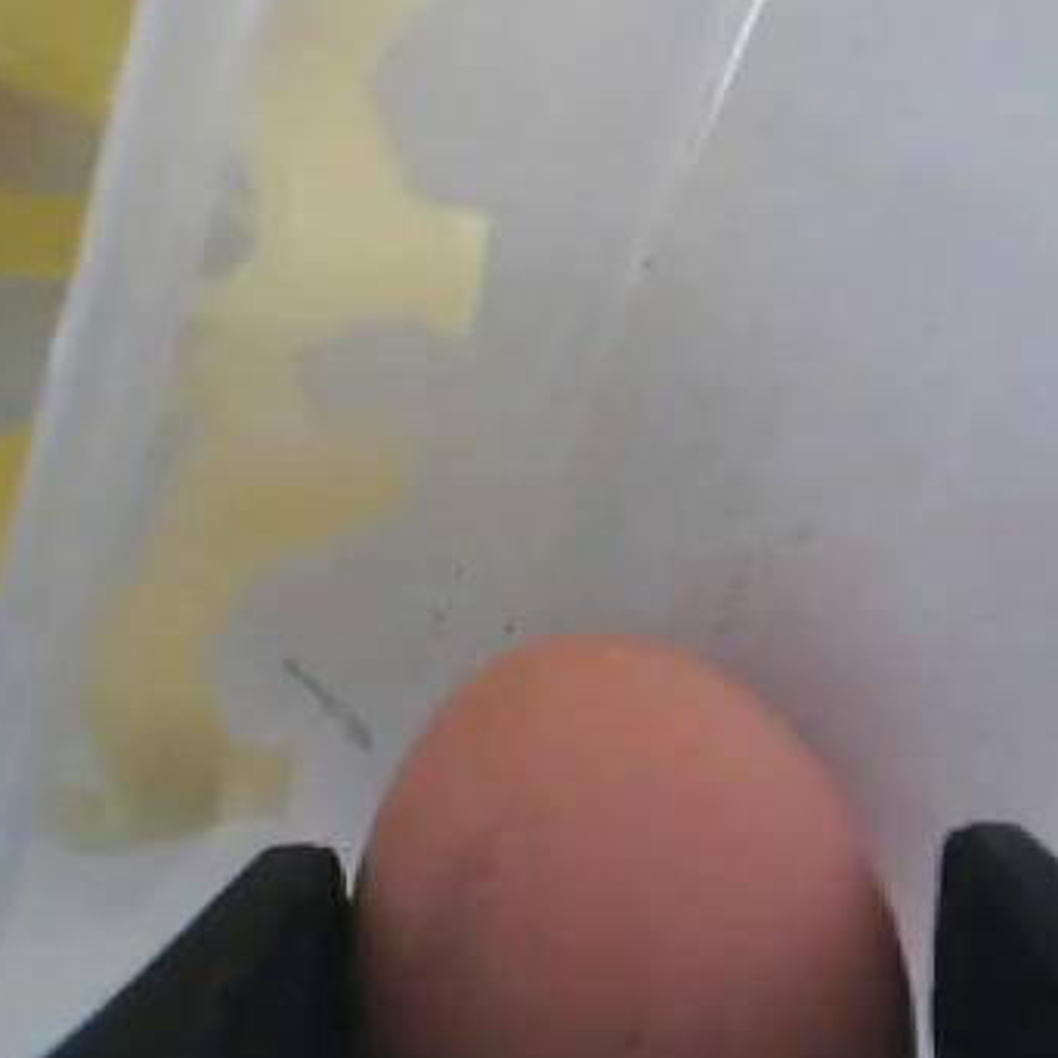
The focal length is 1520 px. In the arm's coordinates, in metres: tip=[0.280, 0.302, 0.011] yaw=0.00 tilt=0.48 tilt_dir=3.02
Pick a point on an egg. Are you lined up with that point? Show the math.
Egg: pixel (632, 972)
Going straight down, the gripper lands at: (639, 951)
Offset right in the picture ≈ 0.007 m
Offset up in the picture ≈ 0.010 m
Picture right, in the arm's axes = (cos(yaw), sin(yaw)) = (cos(0.00), sin(0.00)) = (1.000, 0.000)
Picture up, in the arm's axes = (-sin(yaw), cos(yaw)) = (0.000, 1.000)
Move = offset right × picture right + offset up × picture up = 0.007 × (1.000, 0.000) + 0.010 × (0.000, 1.000) = (0.007, 0.010) m
New position = tip + move = (0.280, 0.302) + (0.007, 0.010) = (0.287, 0.312) m
Length of the move = √(0.007² + 0.010²) = 0.012 m
Lined up (within 0.02 m)? 0.012 < 0.02, so yes
